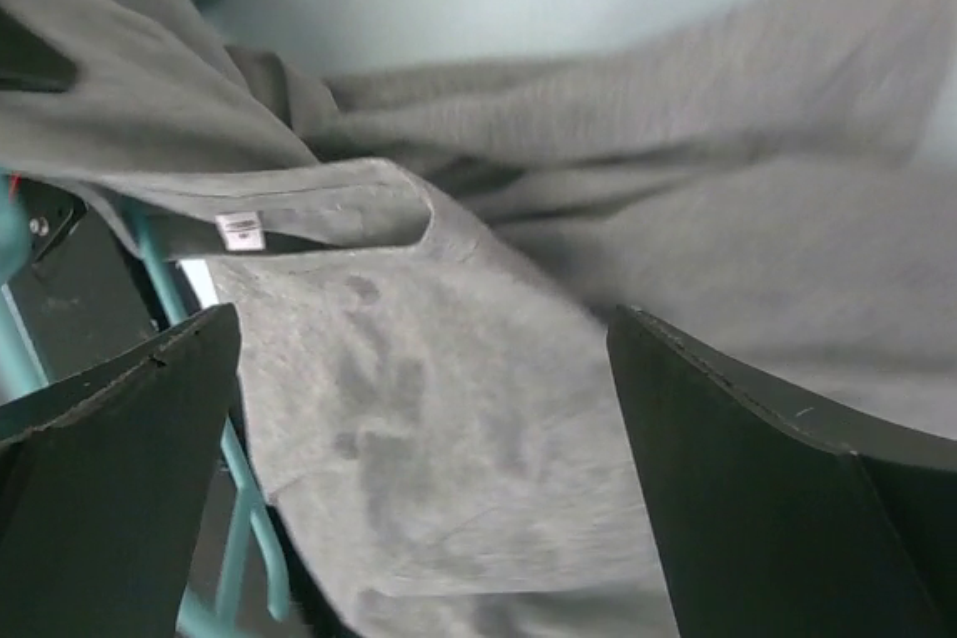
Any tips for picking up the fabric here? Pinch a fold and lift slowly.
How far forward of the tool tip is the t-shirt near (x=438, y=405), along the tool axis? Something like 4.2 centimeters.
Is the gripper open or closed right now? It's open, with a wide gap between the two fingers.
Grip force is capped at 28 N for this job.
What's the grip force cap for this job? The cap is 28 N.
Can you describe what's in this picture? A rumpled grey garment with a small white label inside its opening lies on a pale surface, with two dark gripper fingers in front and teal bars at the left.
